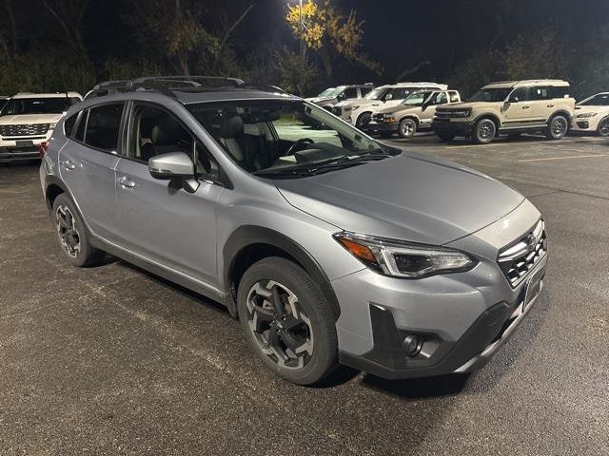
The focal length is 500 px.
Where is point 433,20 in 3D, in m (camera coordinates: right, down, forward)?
(9.33, -15.04, 36.34)

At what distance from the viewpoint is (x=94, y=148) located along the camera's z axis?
424 centimetres

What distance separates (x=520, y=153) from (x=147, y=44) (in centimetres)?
2257

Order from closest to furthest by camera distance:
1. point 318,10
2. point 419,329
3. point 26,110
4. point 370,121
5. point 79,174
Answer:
point 419,329, point 79,174, point 26,110, point 370,121, point 318,10

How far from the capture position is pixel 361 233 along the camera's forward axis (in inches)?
98.0

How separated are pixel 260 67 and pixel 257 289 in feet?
108

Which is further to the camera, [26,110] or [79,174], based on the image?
[26,110]

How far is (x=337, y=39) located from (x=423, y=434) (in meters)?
34.0

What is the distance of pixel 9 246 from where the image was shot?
545cm

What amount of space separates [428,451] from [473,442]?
24 cm

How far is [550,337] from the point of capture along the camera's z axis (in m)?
3.39

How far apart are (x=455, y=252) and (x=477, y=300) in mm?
251

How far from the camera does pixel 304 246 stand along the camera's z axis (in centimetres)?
260

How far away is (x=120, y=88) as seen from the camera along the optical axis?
14.3ft

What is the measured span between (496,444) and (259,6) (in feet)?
124

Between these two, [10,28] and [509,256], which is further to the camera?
[10,28]

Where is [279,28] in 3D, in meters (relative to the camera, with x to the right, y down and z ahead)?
(-1.96, -15.59, 39.09)

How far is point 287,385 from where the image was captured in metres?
2.91

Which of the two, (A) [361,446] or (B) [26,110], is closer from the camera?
(A) [361,446]

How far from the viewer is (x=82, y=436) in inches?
98.3

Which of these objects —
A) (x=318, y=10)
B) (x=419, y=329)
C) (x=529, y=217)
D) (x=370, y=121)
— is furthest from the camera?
(x=318, y=10)

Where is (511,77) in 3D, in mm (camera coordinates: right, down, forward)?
(10124, -7378, 24578)

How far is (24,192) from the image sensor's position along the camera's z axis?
8.52 m
